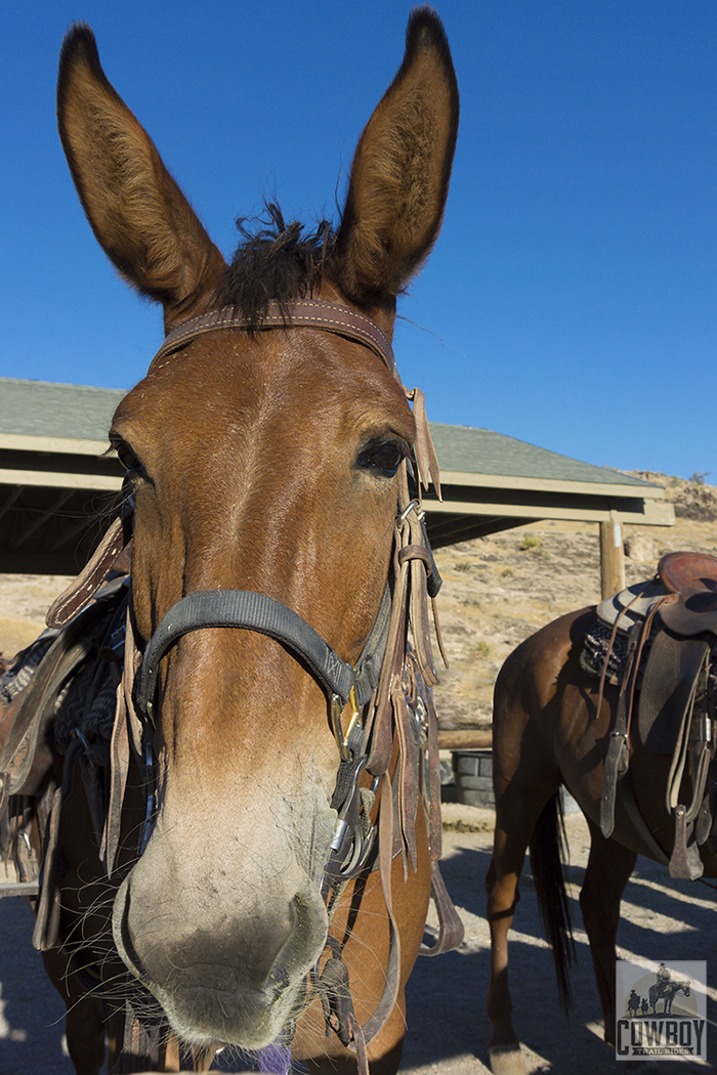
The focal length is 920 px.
Tell me the distance from the viewpoint to the leather strap at [284, 320]. -> 83.9 centimeters
How far off is pixel [309, 278] from whoever took this picture? -> 88.7 centimeters
Report the depth value at pixel [104, 130]. -> 93.8 centimeters
Compare the depth of pixel [350, 604] and pixel [360, 201]; which is closer to the camera? -> pixel [350, 604]
Distance between the leather strap at [284, 320] and pixel [104, 130] please -> 30.5 centimeters
